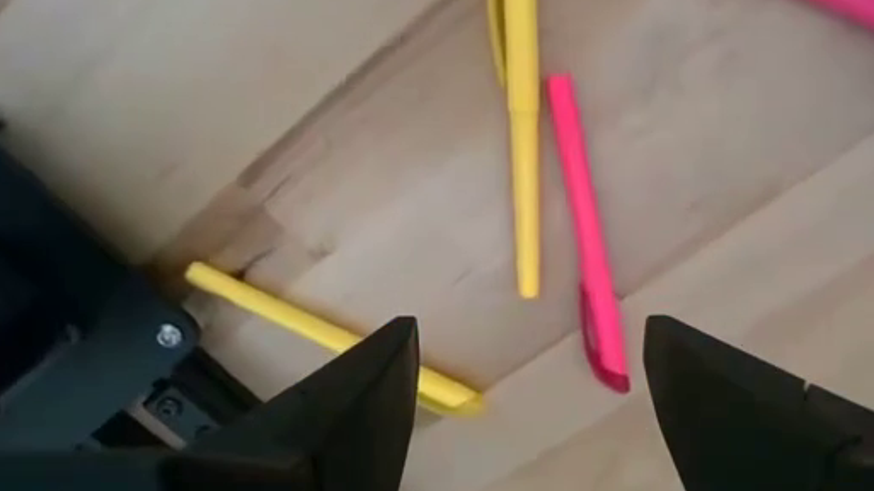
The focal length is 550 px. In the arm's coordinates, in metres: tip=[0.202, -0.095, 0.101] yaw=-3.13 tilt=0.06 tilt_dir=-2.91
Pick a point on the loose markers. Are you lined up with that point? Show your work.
Loose markers: pixel (522, 125)
Going straight down, the gripper lands at: (497, 202)
Gap right in the image ≈ 0.008 m
Gap up in the image ≈ 0.031 m
Image right, in the arm's axes = (cos(yaw), sin(yaw)) = (cos(-3.13), sin(-3.13)) = (-1.000, -0.012)
Image up, in the arm's axes = (-sin(yaw), cos(yaw)) = (0.012, -1.000)
Move = gap right * image right + gap up * image up = 0.008 * (-1.000, -0.012) + 0.031 * (0.012, -1.000) = (-0.008, -0.031) m
Target = tip + move = (0.202, -0.095) + (-0.008, -0.031) = (0.194, -0.126) m
Distance to move = sqrt((-0.008)^2 + (-0.031)^2) = 0.032 m
Lined up (within 0.02 m)? 0.032 >= 0.02, so no
